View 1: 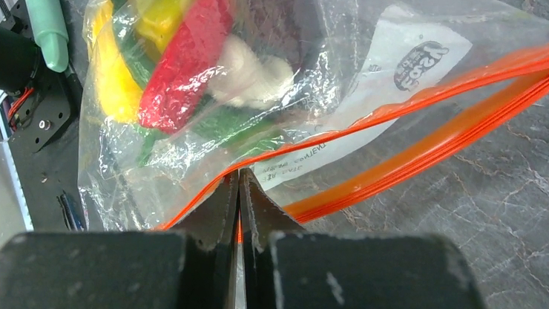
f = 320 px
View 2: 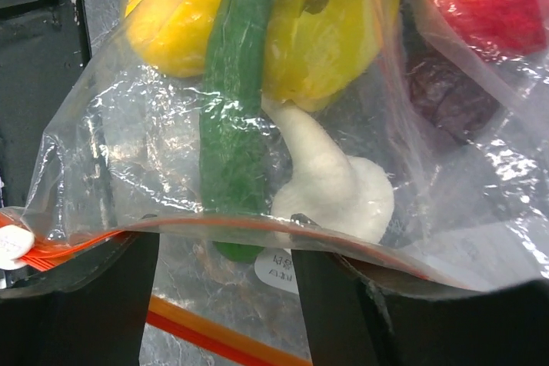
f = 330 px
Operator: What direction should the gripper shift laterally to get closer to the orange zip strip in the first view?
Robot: right
